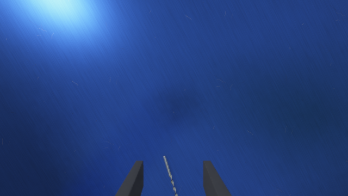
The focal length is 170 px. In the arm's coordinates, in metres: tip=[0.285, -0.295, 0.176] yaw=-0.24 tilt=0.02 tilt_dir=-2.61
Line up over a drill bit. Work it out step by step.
Drill bit: at (170, 174)
Spot straight below the gripper: (174, 131)
Offset right in the image ≈ -0.007 m
Offset up in the image ≈ -0.067 m
Image right, in the arm's axes = (cos(yaw), sin(yaw)) = (cos(-0.24), sin(-0.24)) = (0.971, -0.238)
Image up, in the arm's axes = (-sin(yaw), cos(yaw)) = (0.238, 0.971)
Move = offset right × image right + offset up × image up = -0.007 × (0.971, -0.238) + (-0.067) × (0.238, 0.971) = (-0.023, -0.063) m
New position = tip + move = (0.285, -0.295) + (-0.023, -0.063) = (0.262, -0.358) m
Length of the move = √((-0.023)² + (-0.063)²) = 0.067 m
Lined up already (within 0.02 m)? 0.067 ≥ 0.02, so no
